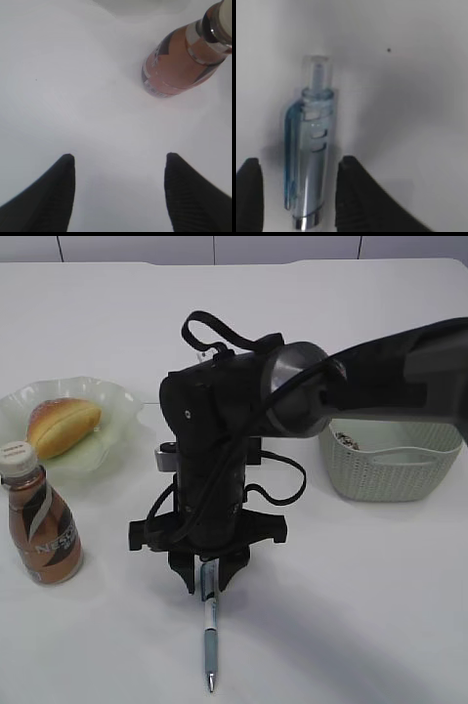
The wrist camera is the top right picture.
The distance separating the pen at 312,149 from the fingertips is 0.9 cm.
